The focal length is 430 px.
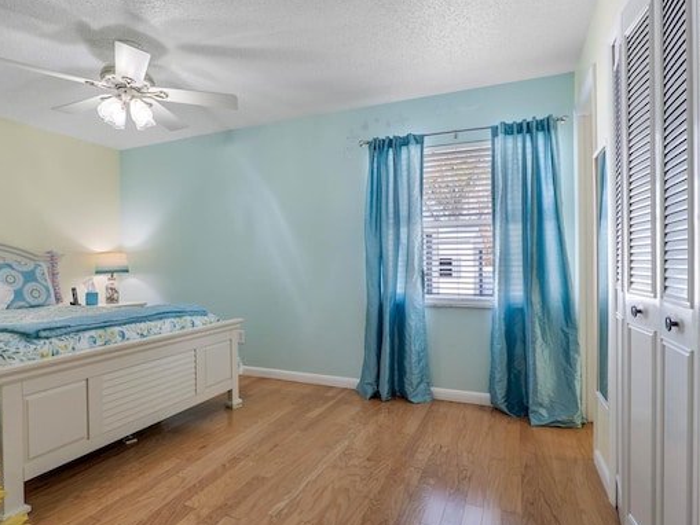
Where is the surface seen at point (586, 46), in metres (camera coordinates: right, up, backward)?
(1.41, 1.30, -2.66)

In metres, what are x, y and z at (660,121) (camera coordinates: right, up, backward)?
(0.89, 0.41, -1.29)

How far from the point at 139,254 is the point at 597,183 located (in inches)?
175

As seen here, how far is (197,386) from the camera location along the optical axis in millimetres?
2856

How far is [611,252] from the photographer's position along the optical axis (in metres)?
1.95

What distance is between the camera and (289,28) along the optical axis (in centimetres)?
244

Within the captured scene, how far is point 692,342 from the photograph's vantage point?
3.70 feet

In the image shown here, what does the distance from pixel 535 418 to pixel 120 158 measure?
16.1 feet

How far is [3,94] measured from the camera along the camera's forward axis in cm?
319

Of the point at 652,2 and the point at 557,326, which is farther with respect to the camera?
the point at 557,326

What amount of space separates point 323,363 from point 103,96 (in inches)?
105

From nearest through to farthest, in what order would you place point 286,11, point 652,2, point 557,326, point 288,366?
point 652,2 → point 286,11 → point 557,326 → point 288,366

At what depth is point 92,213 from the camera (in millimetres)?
4526

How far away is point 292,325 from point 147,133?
248cm

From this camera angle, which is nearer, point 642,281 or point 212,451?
point 642,281

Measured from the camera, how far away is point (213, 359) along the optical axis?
3.01 metres

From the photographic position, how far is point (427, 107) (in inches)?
139

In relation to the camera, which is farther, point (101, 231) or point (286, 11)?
point (101, 231)

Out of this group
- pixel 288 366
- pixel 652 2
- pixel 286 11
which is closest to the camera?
pixel 652 2

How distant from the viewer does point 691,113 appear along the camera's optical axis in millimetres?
1089

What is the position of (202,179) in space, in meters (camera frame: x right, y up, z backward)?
(-1.55, 0.87, -4.39)

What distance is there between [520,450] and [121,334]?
7.94 feet

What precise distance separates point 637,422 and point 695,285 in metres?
0.68
